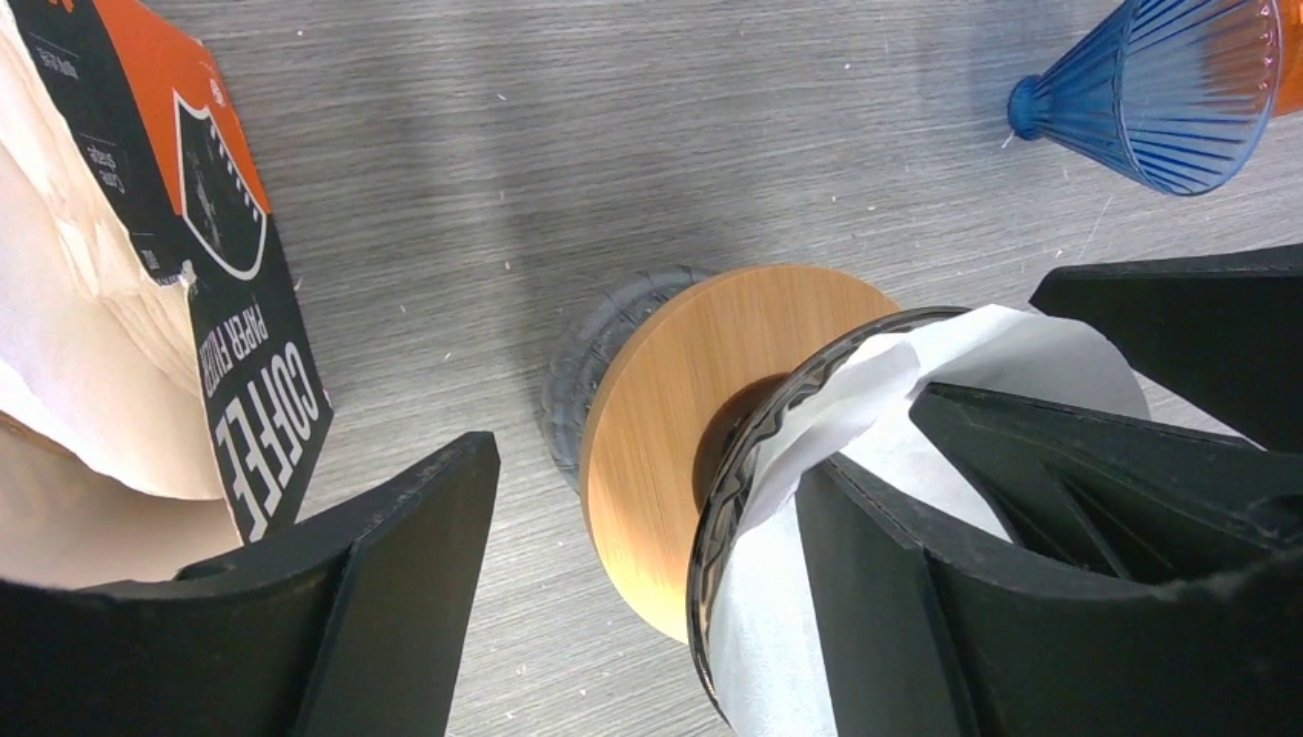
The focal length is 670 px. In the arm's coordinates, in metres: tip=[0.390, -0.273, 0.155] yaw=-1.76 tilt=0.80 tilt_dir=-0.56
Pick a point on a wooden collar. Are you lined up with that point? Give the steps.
Wooden collar: pixel (669, 438)
Spot straight below the gripper: (602, 425)
Error right in the picture ≈ 0.018 m
Error up in the picture ≈ -0.006 m
Picture right, in the arm's axes = (cos(yaw), sin(yaw)) = (cos(-1.76), sin(-1.76)) = (-0.188, -0.982)
Picture up, in the arm's axes = (-sin(yaw), cos(yaw)) = (0.982, -0.188)
Move = error right * picture right + error up * picture up = 0.018 * (-0.188, -0.982) + (-0.006) * (0.982, -0.188) = (-0.009, -0.017) m
Goal = tip + move = (0.390, -0.273) + (-0.009, -0.017) = (0.381, -0.290) m
Length of the move = sqrt((-0.009)^2 + (-0.017)^2) = 0.019 m
Lined up (within 0.02 m)? 0.019 < 0.02, so yes
